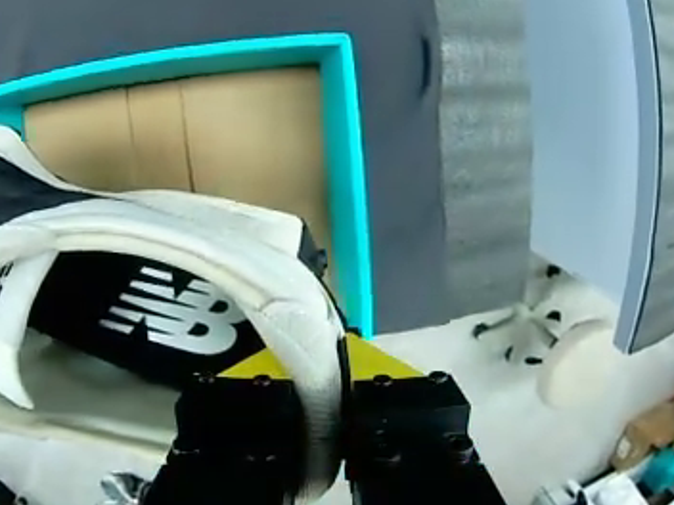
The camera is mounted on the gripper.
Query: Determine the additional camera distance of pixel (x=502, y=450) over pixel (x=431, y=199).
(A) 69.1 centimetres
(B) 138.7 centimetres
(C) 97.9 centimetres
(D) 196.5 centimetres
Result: B
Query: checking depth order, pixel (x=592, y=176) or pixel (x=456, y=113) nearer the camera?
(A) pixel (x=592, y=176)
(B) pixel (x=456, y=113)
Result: B
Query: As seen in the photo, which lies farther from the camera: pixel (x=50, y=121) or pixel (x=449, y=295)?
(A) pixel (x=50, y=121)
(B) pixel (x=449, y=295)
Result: B
